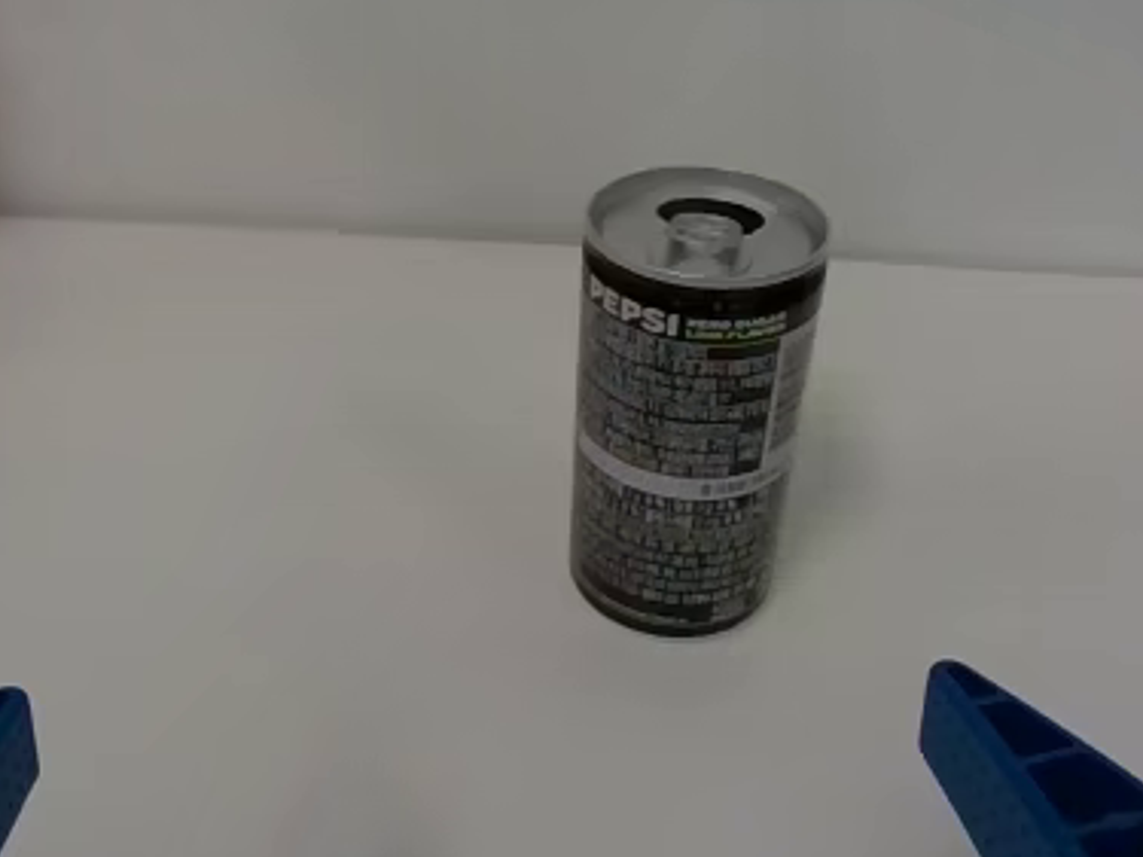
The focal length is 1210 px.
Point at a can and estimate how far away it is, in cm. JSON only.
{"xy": [696, 318], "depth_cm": 24.8}
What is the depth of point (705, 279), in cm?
24.5
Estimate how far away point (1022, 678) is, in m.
0.281
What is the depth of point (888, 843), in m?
0.245
